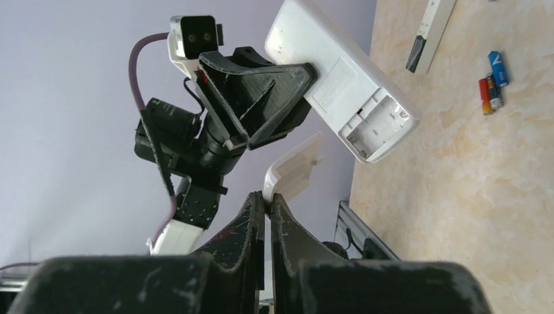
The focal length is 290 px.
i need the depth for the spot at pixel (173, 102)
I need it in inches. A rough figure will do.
Looks like 29 inches.
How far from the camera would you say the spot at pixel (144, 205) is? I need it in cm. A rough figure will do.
It's roughly 78 centimetres from the lens.
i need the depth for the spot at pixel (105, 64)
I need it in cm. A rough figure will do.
I'd say 71 centimetres.
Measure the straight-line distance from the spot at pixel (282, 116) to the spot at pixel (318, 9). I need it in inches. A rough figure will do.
Just about 3 inches.
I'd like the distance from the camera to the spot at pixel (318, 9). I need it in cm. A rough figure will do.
Depth: 21 centimetres.
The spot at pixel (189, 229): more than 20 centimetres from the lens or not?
yes
